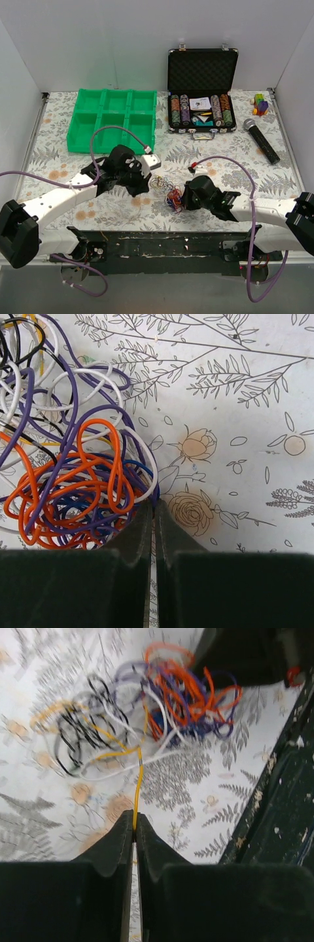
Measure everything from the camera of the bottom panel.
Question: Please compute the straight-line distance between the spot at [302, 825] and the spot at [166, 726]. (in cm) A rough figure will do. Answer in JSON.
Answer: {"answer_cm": 19}

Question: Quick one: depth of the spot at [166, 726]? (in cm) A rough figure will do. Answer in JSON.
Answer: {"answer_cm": 22}

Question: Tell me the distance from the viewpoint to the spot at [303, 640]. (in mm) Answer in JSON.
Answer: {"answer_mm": 153}

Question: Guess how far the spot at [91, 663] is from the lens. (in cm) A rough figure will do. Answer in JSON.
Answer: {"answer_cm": 22}

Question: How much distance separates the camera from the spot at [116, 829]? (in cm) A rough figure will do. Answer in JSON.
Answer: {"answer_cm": 11}

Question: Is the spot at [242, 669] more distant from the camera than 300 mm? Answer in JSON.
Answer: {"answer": false}

